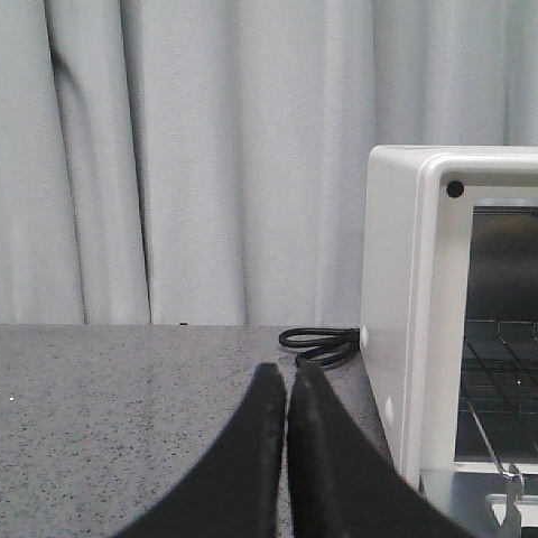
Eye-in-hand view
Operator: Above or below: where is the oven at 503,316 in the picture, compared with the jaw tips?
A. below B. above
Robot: B. above
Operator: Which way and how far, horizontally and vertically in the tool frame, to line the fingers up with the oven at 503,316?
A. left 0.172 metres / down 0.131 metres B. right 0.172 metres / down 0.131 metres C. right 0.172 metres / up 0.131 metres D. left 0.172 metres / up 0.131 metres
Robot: B. right 0.172 metres / down 0.131 metres
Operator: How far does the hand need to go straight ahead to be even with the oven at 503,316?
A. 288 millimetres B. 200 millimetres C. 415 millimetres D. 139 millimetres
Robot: A. 288 millimetres
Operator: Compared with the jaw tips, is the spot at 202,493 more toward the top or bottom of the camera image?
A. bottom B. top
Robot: A. bottom
